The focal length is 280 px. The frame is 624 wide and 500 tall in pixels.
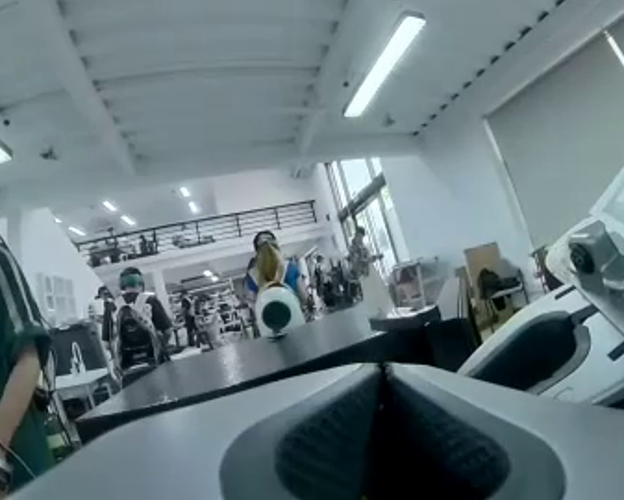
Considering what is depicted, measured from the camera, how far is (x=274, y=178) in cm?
570.5

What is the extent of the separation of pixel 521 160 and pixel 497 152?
1.246 ft

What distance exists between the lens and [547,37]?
75.11 inches

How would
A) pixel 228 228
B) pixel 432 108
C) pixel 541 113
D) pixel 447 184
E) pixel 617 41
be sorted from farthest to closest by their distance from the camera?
pixel 228 228, pixel 447 184, pixel 432 108, pixel 541 113, pixel 617 41

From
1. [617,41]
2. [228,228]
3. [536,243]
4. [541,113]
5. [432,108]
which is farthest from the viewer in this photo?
[228,228]

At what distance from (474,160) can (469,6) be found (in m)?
2.314

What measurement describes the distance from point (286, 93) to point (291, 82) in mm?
187

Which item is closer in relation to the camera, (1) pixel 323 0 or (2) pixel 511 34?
(1) pixel 323 0

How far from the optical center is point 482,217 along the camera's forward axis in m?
3.832

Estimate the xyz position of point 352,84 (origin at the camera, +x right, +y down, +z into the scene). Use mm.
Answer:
(394, -1888, 2856)

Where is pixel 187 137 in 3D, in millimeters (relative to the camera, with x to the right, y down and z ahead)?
(-1570, -1338, 3302)

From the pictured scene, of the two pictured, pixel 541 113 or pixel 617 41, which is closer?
pixel 617 41

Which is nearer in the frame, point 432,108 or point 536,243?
point 536,243

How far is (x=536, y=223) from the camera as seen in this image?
310.7 cm

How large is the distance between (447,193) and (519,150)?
4.835 feet

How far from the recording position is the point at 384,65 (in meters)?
2.037

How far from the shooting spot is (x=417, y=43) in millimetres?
2318

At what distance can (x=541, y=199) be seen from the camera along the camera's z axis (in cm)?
293.3

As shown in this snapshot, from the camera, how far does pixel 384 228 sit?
541.7 cm

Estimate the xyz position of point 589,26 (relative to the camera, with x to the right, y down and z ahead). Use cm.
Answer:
(281.8, -243.9, 149.2)

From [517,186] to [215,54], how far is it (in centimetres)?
402.6

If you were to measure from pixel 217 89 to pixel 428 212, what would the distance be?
4.005m

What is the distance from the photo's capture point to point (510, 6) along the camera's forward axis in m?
1.734
